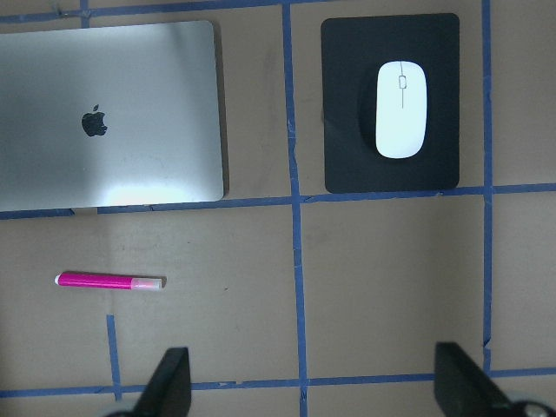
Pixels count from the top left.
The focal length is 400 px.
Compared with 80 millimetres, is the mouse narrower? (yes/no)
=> yes
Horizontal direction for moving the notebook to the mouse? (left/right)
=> right
